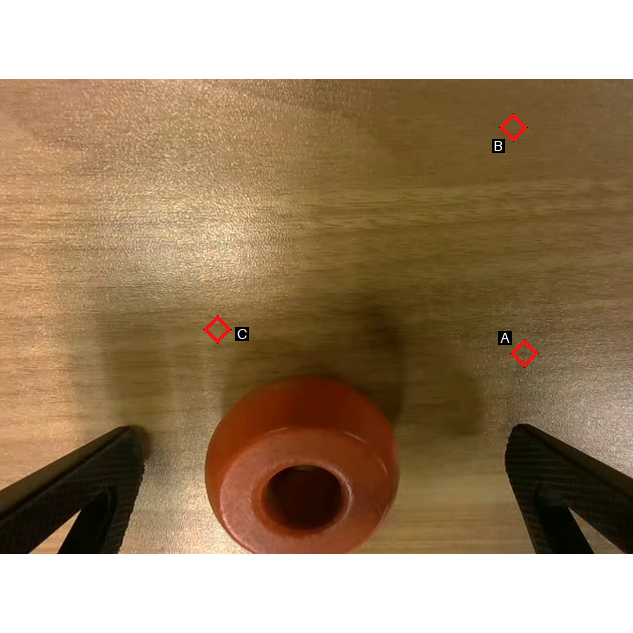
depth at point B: 7.7 cm.
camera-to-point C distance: 8.7 cm.
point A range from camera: 9.4 cm.
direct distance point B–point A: 5.2 cm.
